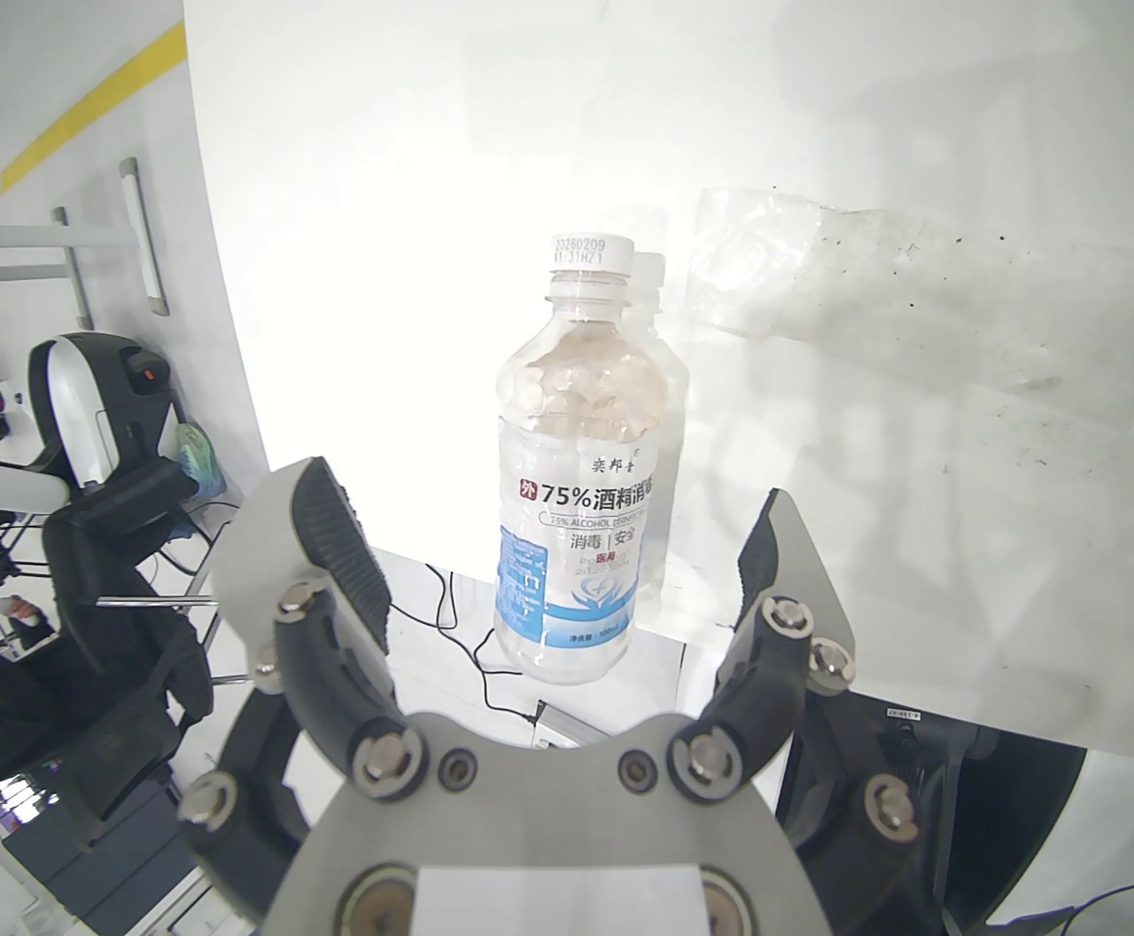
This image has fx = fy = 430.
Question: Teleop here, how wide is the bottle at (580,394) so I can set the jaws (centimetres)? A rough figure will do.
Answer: Approximately 6 centimetres.

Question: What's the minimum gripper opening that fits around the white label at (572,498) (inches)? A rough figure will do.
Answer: Around 2 inches across.

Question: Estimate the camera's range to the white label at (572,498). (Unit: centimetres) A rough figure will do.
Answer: About 15 centimetres from the camera.

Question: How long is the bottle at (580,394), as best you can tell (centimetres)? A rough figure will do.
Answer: I'd say 17 centimetres.

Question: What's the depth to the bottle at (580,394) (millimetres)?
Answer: Close to 148 millimetres.

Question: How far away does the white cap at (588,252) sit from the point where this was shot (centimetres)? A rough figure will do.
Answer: I'd estimate 14 centimetres.

